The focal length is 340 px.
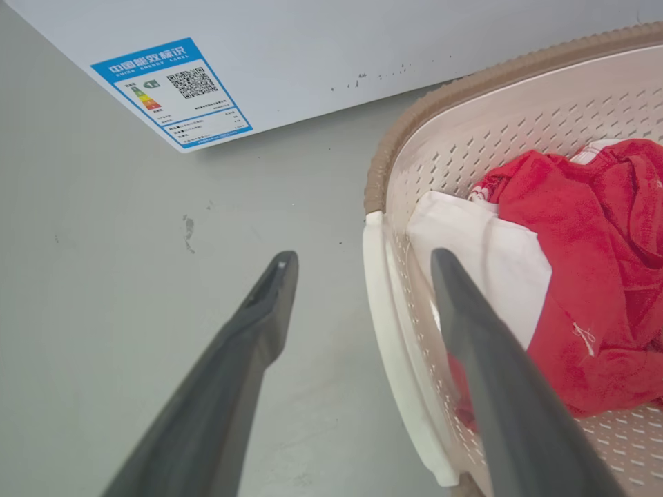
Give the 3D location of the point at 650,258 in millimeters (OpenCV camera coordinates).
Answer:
(225, 8, 209)

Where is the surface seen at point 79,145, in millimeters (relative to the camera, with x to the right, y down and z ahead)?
(-311, -128, 445)

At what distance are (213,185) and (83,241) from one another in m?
0.162

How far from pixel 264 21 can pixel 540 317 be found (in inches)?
11.08

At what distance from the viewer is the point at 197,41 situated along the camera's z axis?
0.238 m

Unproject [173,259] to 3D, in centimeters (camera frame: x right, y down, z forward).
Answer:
(-16.3, 1.1, 37.4)

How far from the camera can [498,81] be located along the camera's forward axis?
18.0cm

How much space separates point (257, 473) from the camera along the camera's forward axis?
0.293 meters

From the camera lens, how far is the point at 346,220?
1.110ft

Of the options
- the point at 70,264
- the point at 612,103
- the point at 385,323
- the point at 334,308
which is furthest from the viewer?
the point at 70,264

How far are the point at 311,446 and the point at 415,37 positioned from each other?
1.162ft

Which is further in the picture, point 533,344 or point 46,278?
point 46,278

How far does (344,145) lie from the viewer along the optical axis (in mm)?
356

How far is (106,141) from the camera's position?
435 mm

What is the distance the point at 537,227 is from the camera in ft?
0.745

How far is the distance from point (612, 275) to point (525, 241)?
0.225ft

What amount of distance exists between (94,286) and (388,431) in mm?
337

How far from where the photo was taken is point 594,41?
0.533ft

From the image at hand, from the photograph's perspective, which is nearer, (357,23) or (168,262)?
(357,23)

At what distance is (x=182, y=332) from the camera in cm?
34.8

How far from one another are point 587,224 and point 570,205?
18mm

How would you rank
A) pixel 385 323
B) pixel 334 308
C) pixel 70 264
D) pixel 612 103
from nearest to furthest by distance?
pixel 385 323
pixel 612 103
pixel 334 308
pixel 70 264
